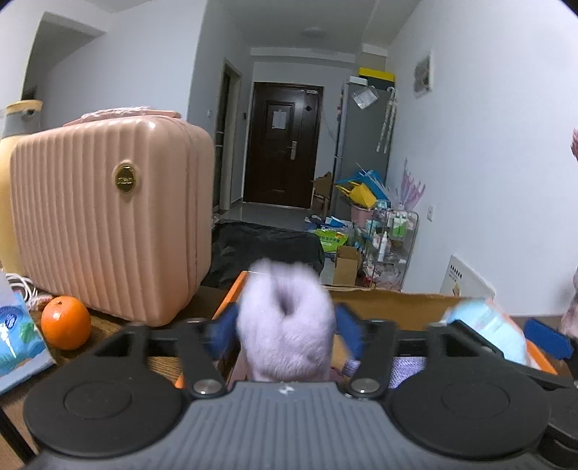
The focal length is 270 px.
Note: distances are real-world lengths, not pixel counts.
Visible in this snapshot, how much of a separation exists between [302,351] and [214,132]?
10.718 feet

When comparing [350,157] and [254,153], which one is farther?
[254,153]

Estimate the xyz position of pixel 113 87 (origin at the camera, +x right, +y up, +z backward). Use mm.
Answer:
(-1846, 1629, -2076)

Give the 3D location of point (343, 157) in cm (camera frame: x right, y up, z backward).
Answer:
(56.3, 84.4, -260.2)

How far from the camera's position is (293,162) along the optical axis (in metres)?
4.35

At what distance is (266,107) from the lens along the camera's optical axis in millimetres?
4092

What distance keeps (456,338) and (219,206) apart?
3888 millimetres

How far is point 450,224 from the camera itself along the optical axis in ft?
4.14

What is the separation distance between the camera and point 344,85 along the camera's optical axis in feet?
7.91

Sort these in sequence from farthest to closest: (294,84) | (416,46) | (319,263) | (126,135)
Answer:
(294,84) > (416,46) > (319,263) > (126,135)

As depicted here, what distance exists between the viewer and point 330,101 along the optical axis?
3.94 metres

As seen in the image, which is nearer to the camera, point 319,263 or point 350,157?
point 319,263

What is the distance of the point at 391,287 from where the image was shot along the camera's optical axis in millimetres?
1874

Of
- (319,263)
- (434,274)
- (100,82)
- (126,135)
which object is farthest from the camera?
(100,82)

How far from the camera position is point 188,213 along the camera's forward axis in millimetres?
268

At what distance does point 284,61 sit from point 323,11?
1622 millimetres

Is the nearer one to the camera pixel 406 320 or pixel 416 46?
pixel 406 320

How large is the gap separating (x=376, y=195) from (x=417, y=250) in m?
0.74

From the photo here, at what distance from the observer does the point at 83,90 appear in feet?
6.83

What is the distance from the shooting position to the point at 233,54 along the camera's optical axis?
114.21 inches

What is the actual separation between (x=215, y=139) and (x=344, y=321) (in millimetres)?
3472

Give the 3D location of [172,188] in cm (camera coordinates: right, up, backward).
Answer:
(-10.7, 5.0, -23.3)

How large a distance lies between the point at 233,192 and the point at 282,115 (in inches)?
59.56
